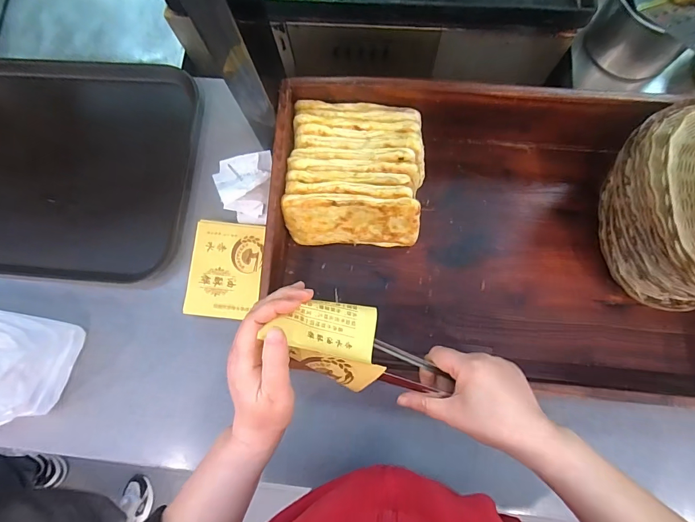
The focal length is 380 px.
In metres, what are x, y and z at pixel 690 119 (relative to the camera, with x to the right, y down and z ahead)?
(0.369, -0.153, 0.407)

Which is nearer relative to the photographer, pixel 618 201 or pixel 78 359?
pixel 618 201

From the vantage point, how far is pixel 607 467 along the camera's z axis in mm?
300

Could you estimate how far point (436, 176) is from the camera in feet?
1.860

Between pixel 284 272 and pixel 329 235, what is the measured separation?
8.4 cm

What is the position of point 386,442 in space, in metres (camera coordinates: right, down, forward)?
(0.054, 0.252, 0.527)

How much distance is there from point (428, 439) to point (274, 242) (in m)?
0.339

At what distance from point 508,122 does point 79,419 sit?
75.1 centimetres

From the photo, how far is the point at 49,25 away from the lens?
684 millimetres

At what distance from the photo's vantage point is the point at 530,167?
1.826 ft

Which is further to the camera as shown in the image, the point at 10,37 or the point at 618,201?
the point at 10,37

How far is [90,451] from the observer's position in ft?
1.792

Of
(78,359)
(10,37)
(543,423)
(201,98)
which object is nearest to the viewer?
(543,423)

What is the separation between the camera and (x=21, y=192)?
57.9 centimetres

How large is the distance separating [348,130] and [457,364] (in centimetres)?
32.7

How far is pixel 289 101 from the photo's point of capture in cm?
49.7

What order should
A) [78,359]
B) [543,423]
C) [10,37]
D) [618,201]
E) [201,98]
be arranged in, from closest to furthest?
[543,423]
[618,201]
[78,359]
[201,98]
[10,37]

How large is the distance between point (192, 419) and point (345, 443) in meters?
0.218

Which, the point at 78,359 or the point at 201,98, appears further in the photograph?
the point at 201,98

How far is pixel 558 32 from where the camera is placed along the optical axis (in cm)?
54.7

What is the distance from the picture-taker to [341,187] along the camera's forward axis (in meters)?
0.487

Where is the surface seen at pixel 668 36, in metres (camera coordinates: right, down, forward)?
(0.424, -0.296, 0.499)

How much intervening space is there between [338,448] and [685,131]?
567 millimetres
